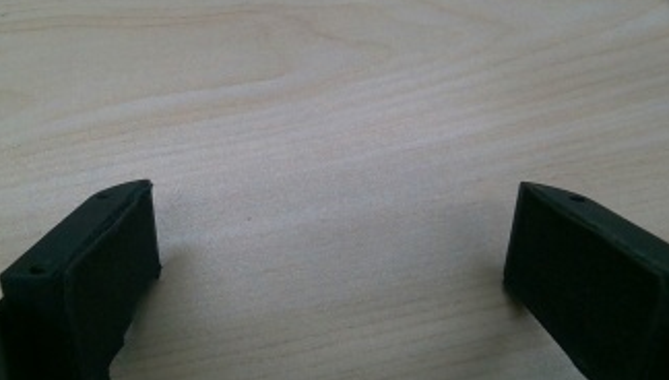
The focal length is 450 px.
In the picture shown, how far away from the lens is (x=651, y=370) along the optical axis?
2.59 inches

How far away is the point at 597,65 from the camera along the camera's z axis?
13.9 cm

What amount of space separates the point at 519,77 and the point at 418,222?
0.057m

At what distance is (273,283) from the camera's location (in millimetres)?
100

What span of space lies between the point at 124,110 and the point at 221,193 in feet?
0.127

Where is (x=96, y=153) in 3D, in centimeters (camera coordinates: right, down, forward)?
(-6.3, -0.9, 11.1)

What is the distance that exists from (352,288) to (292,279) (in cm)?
1.4

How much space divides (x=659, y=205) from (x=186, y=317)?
0.382 feet

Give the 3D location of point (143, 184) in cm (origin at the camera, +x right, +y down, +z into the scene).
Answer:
(-3.7, -0.1, 8.3)

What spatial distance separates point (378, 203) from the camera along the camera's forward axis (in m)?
0.111

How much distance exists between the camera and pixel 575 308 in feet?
0.252

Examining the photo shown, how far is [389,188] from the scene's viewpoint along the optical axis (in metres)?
0.114

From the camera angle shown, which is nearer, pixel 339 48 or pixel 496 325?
pixel 496 325

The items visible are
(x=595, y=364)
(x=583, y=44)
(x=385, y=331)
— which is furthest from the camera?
(x=583, y=44)

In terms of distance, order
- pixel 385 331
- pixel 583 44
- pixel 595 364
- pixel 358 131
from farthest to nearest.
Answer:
pixel 583 44 → pixel 358 131 → pixel 385 331 → pixel 595 364

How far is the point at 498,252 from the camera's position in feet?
0.355

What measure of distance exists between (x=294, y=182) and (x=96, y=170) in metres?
0.051

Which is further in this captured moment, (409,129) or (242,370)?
(409,129)

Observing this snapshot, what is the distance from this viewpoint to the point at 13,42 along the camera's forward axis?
127mm

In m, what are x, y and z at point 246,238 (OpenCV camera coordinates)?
(-0.021, 0.011, 0.104)

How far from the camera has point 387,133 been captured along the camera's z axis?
121mm

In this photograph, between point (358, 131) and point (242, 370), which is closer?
point (242, 370)
